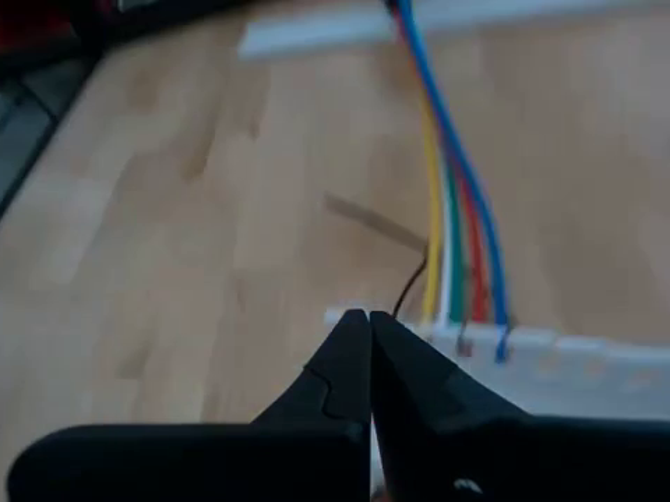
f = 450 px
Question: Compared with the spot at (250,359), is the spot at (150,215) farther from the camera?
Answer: Yes.

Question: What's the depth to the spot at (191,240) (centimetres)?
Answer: 31.8 centimetres.

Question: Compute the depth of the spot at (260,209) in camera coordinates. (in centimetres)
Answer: 31.7 centimetres.

